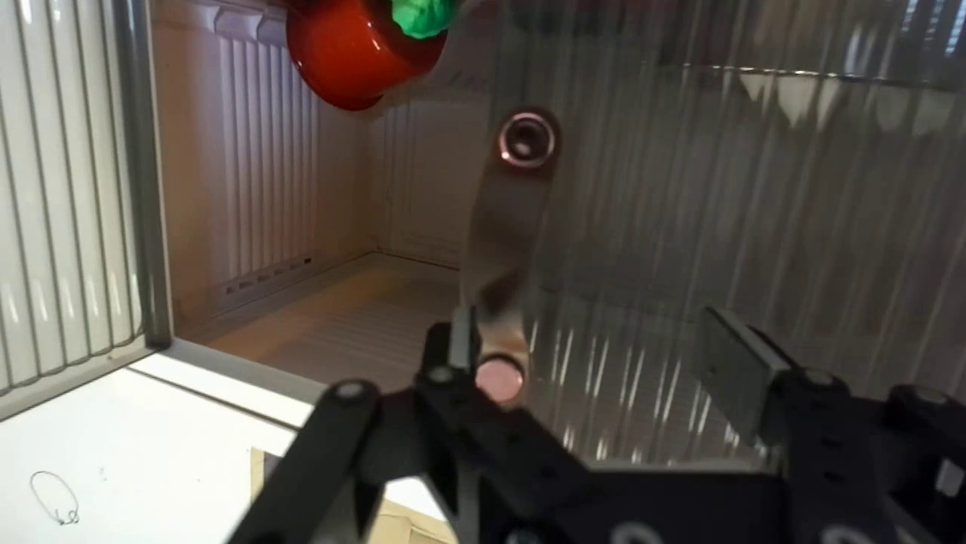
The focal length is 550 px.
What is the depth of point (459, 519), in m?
0.109
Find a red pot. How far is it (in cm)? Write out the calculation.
Location: (355, 53)
Edges: (290, 55), (439, 55)
Apparent size = 439 − 290 = 149 px
Actual size ≈ 10.8 cm
Depth = focal length × actual size / apparent size = 550 × 10.8 / 149 = 39.9 cm
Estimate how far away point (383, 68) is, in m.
0.386
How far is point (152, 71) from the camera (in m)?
0.282
